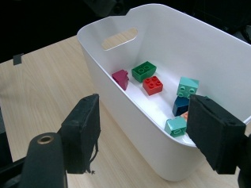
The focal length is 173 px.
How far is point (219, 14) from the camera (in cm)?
158.0
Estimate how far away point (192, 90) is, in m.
0.30
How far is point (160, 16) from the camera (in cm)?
33.5
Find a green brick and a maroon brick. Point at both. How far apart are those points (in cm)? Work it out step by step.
Green brick: at (143, 70), depth ≈ 37.9 cm
Maroon brick: at (120, 78), depth ≈ 36.0 cm
Difference across the image ≈ 5.3 cm
Depth difference = 37.9 − 36.0 = 1.9 cm
Total distance = √(difference across the image² + depth difference²) = √(5.3² + 1.9²) = 5.6 cm
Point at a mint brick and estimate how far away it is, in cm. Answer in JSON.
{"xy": [188, 86], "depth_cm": 29.4}
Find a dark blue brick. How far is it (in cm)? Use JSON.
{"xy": [180, 105], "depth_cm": 30.6}
